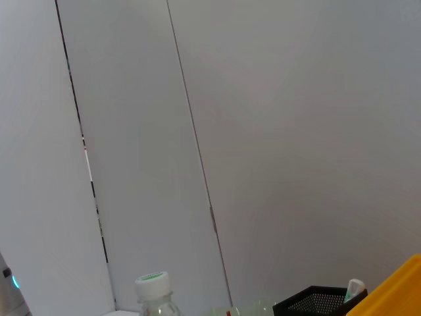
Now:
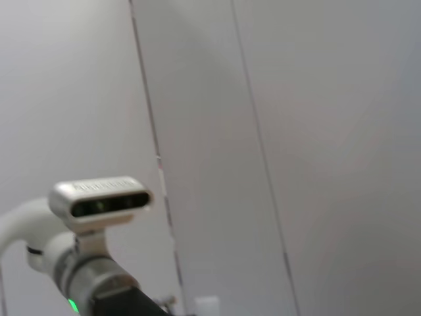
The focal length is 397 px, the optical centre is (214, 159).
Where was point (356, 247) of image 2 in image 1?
[286, 198]
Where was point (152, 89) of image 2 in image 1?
[74, 49]
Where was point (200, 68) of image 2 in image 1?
[126, 22]
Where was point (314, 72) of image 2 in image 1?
[244, 22]
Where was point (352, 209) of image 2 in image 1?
[282, 160]
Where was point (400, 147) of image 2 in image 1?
[327, 95]
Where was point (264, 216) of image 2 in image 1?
[196, 176]
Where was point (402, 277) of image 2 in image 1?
[329, 223]
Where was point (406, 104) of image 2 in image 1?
[333, 50]
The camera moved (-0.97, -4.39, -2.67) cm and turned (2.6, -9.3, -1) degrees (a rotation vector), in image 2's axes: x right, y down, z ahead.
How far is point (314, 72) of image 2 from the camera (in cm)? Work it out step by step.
Same point in image 1: (244, 22)
Lens distortion: small
Without the rotation = (244, 22) rotated by (-2.6, 9.3, 1) degrees = (312, 40)
Shift in y = 40 - 72 = -32 px
Pixels from centre = 40 - 159 = -119 px
Depth = (focal length × move down - pixels from centre × move ahead) / shift = (397 × (-4.39) - (-119) × (-2.67)) / (-32) = (-1742.83 - 317.73) / (-32) = -2060.56 / (-32) = 64.4 cm
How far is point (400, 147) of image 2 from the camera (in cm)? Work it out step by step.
Same point in image 1: (327, 95)
Lens distortion: small
Without the rotation = (327, 95) rotated by (-2.6, 9.3, 1) degrees = (401, 113)
Shift in y = 113 - 147 = -34 px
Pixels from centre = 113 - 159 = -46 px
Depth = (focal length × move down - pixels from centre × move ahead) / shift = (397 × (-4.39) - (-46) × (-2.67)) / (-34) = (-1742.83 - 122.82) / (-34) = -1865.65 / (-34) = 54.9 cm
